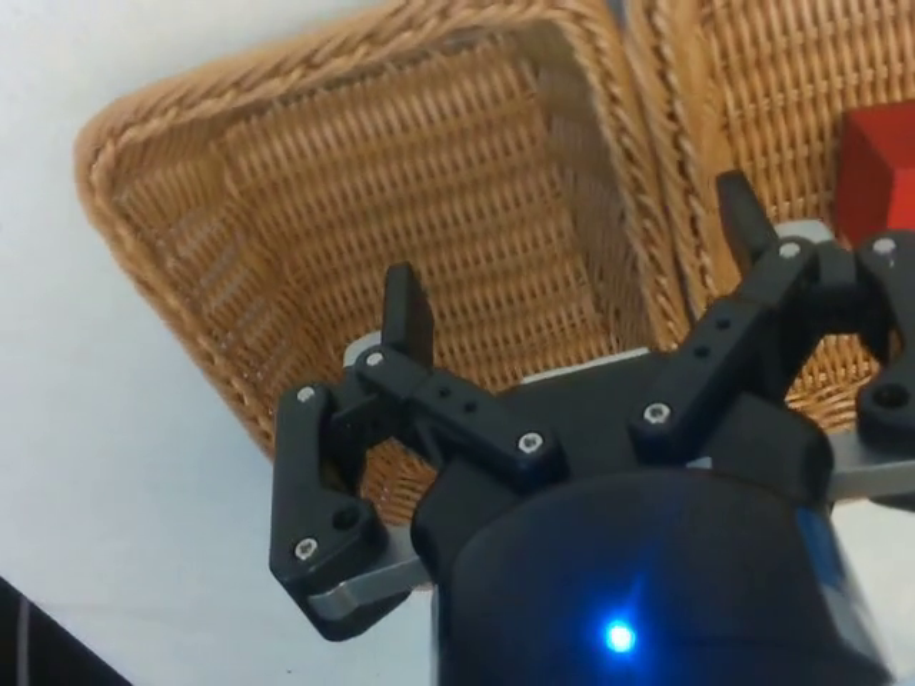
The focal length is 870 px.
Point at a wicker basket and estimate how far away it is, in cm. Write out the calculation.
Position in the image: (462, 139)
Edge pixels: (133, 280), (648, 144)
Size in pixels = √((648 − 133)² + (280 − 144)²) = 533 px
Actual size ≈ 19.9 cm
Distance = focal length × actual size / size in pixels = 870 × 19.9 / 533 = 32.5 cm
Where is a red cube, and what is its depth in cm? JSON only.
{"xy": [875, 193], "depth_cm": 33.0}
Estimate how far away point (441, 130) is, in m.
0.355
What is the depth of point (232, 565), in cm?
56.9
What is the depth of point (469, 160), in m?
0.365
